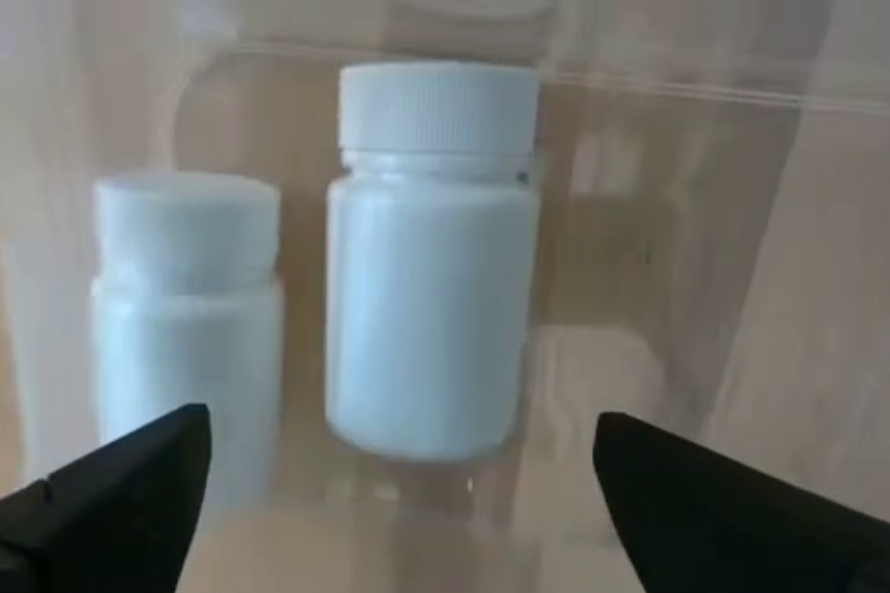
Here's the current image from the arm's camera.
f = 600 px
Of the two objects, the bottle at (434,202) and the white cap at (421,108), the one that is longer in reality is the bottle.
The vertical direction in the picture that takes the bottle to the white cap at (421,108) is up.
